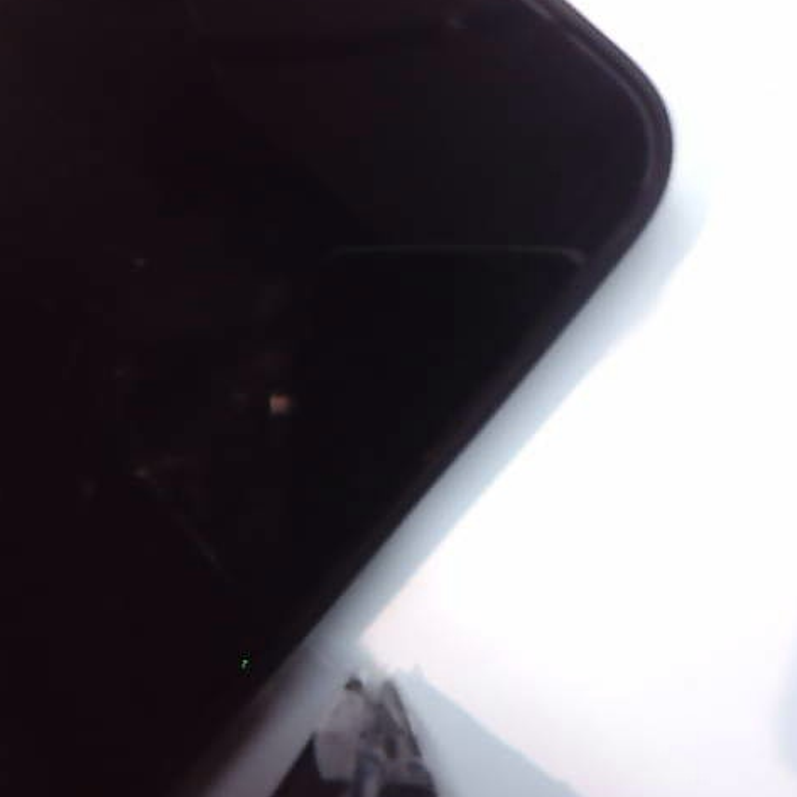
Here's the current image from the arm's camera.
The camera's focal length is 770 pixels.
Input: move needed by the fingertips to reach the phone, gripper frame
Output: Left 0.9 in, up 1.6 in and forward 1.8 in
